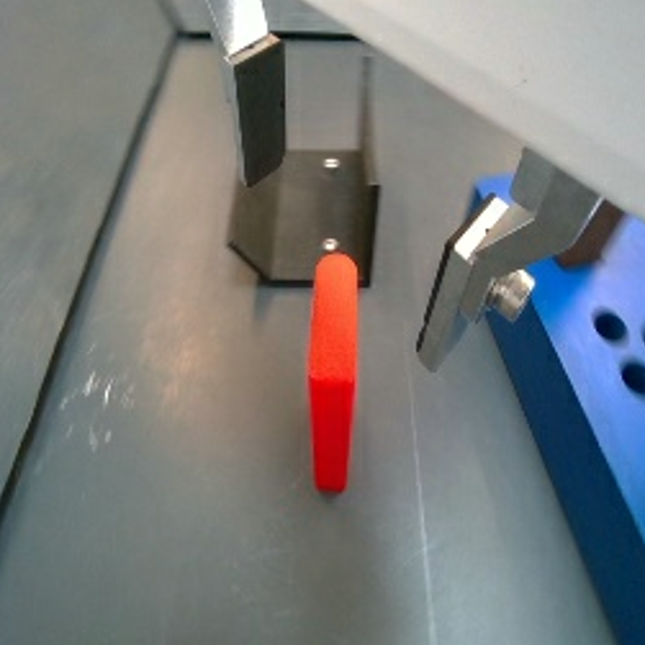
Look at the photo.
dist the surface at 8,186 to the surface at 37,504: 17.5 cm
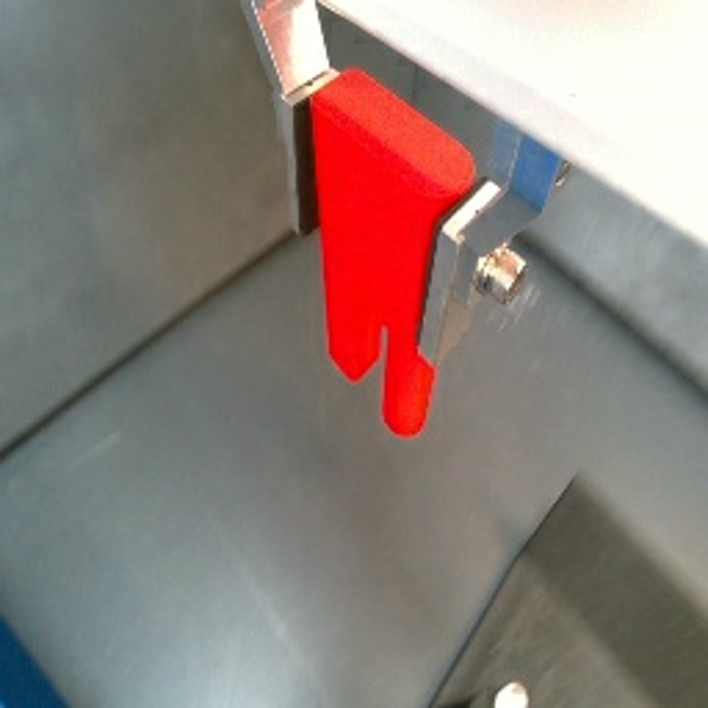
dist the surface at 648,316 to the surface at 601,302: 2.7 cm
